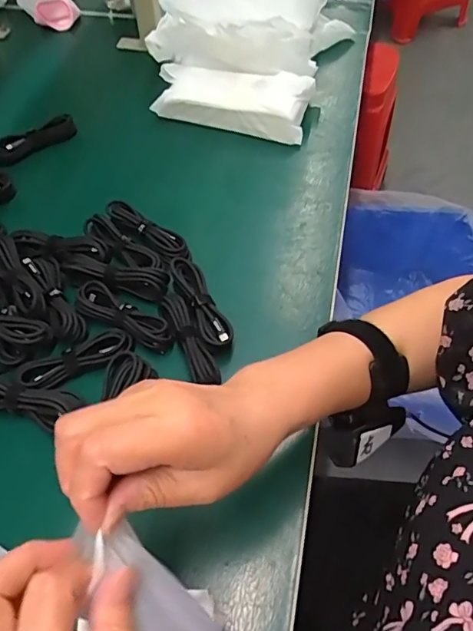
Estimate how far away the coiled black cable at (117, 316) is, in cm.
47.5
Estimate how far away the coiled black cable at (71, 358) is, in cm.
44.6
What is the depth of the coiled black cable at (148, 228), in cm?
53.0
